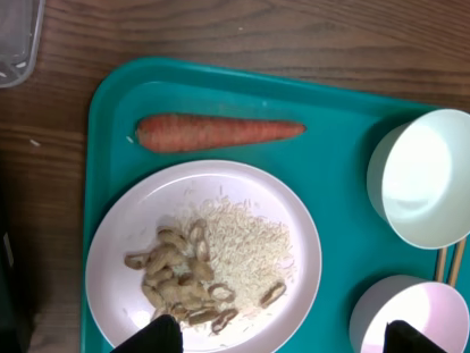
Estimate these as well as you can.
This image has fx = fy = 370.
If a tool sits on the left side of the carrot in the camera's view and pushes it sideways, will the carrot move away from the gripper?
=> no
Camera's-eye view: which sideways move, right or left, would carry the gripper clear of the carrot?
=> right
